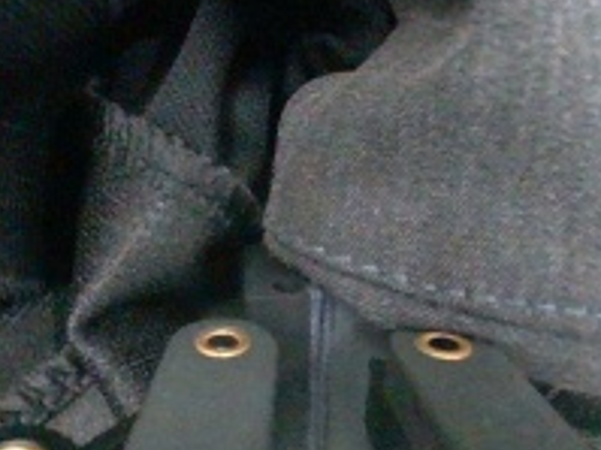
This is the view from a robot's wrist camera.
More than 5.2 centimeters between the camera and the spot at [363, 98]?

yes

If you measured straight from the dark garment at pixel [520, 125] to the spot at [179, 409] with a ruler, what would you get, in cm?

Somewhere around 5.5 centimeters.

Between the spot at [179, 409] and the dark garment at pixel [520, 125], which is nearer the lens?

I'd say the spot at [179, 409].

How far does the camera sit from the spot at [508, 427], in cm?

Approximately 6.4 centimeters.

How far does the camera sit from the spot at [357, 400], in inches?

3.5 inches.

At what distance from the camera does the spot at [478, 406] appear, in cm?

It's about 6.7 centimeters away.

